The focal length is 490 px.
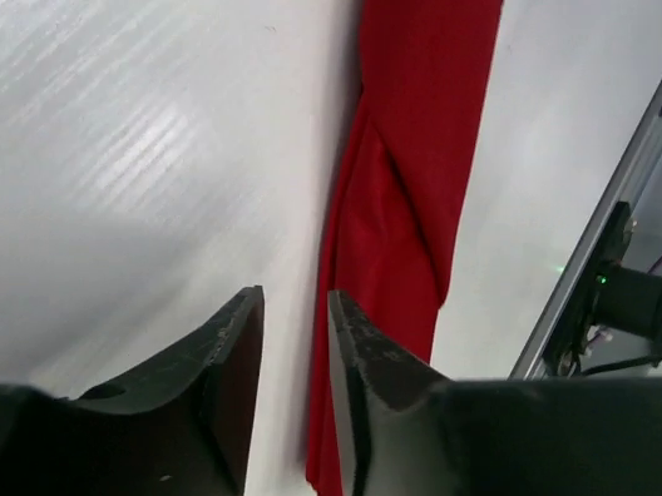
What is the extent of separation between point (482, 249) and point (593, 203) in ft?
0.702

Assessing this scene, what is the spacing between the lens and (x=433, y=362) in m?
0.310

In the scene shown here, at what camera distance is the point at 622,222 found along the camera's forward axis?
519 mm

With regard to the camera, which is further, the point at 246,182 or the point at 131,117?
the point at 246,182

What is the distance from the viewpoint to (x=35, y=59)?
117mm

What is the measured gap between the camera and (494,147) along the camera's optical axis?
0.300 metres

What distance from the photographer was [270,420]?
21.2 cm

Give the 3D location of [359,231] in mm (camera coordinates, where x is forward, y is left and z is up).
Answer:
(198, -11, 7)

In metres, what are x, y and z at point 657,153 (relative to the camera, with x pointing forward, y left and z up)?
(0.585, -0.384, 0.111)

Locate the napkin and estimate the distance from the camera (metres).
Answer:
(410, 186), 0.200 metres

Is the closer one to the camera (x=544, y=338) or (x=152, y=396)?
(x=152, y=396)

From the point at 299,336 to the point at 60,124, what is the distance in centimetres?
12.6

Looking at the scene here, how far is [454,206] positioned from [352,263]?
0.179 ft

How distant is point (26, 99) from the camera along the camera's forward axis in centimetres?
11.7

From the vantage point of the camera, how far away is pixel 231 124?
162mm

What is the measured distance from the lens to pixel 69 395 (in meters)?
0.144

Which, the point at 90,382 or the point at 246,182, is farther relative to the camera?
the point at 246,182
